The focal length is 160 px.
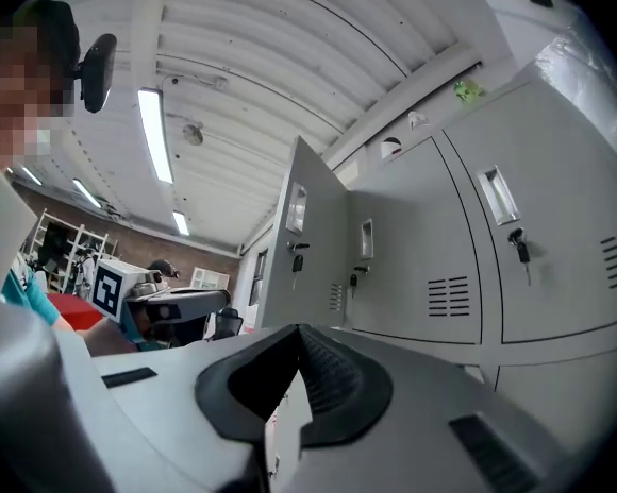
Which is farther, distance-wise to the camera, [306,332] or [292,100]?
[292,100]

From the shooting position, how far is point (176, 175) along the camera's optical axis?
1911mm

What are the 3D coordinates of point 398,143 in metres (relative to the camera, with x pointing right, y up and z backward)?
(0.278, 0.311, -0.409)

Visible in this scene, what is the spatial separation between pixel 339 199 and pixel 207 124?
5.679 feet

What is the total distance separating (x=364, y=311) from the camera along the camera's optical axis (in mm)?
342

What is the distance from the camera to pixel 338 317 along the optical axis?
14.48 inches

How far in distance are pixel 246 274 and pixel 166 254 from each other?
2601 mm

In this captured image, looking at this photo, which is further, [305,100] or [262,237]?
[262,237]

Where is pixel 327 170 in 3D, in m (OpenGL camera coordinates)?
(0.054, 0.213, -0.425)

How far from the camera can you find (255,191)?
228.2 centimetres

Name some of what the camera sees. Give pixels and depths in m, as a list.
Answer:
- open door (313, 247): 0.328 m

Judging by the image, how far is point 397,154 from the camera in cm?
36.6

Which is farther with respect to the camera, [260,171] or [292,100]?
[260,171]

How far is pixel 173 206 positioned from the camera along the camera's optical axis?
277.0 centimetres

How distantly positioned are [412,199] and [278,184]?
2.04 metres

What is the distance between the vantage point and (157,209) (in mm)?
2889

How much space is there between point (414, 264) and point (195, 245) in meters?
5.20

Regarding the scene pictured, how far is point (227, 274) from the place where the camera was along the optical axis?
435.2 centimetres
